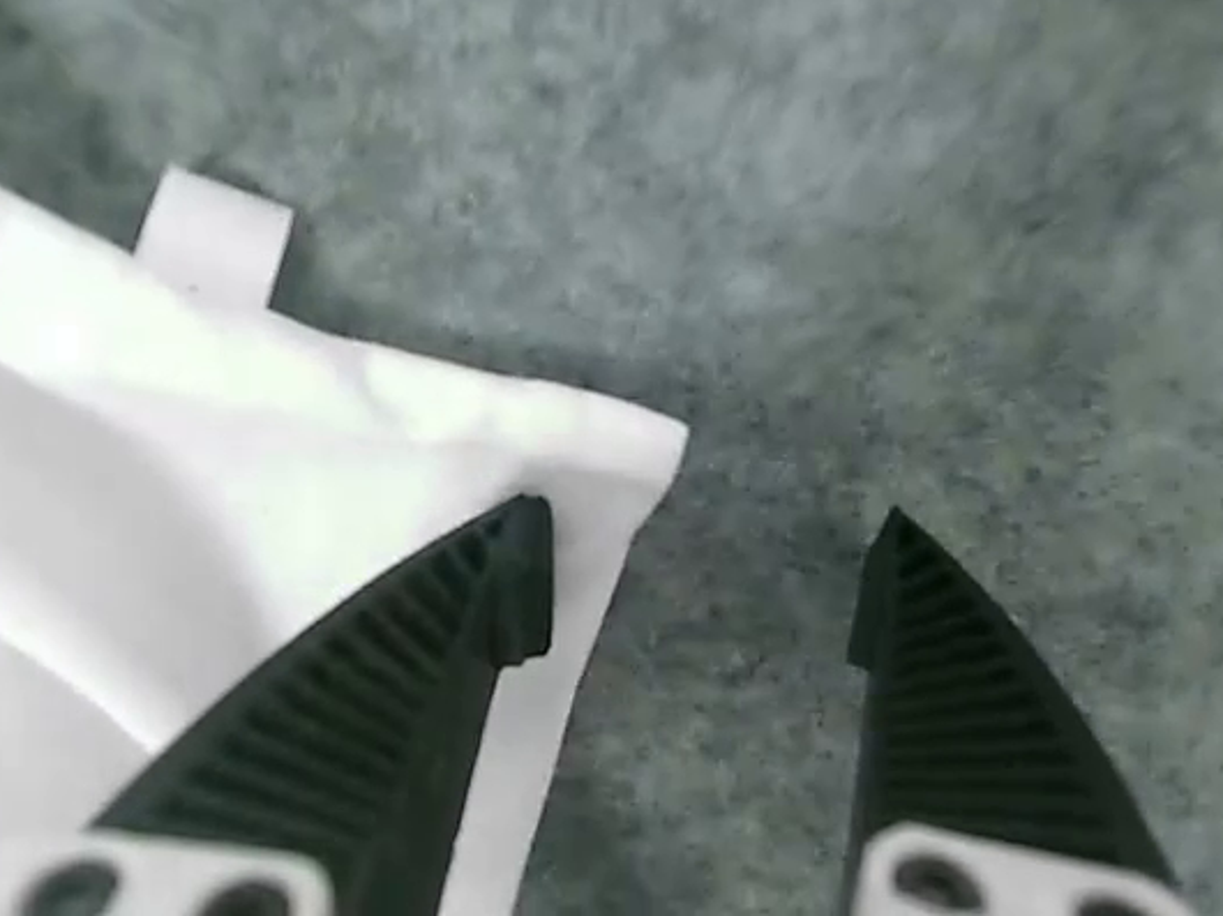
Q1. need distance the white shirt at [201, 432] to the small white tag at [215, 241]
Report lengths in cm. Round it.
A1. I get 2 cm.

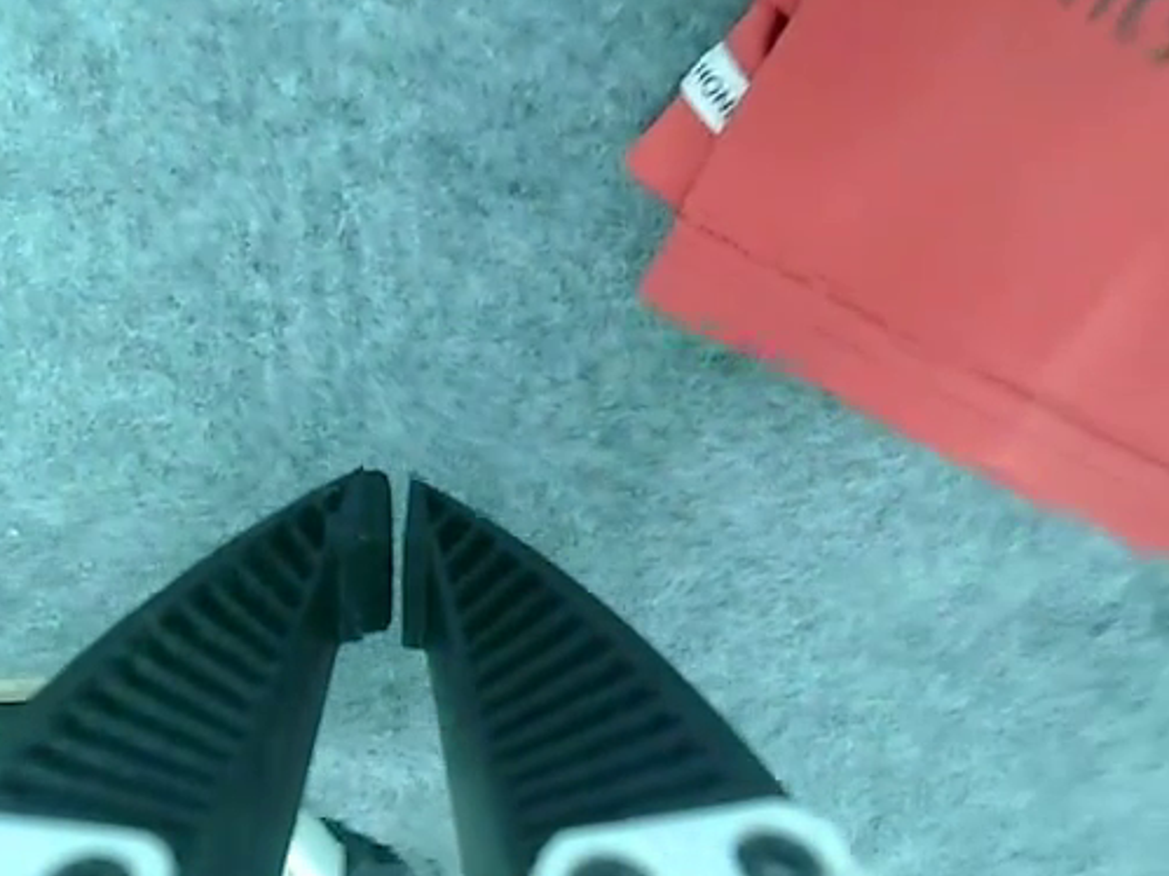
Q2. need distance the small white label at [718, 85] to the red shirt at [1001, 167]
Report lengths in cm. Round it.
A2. I get 5 cm.

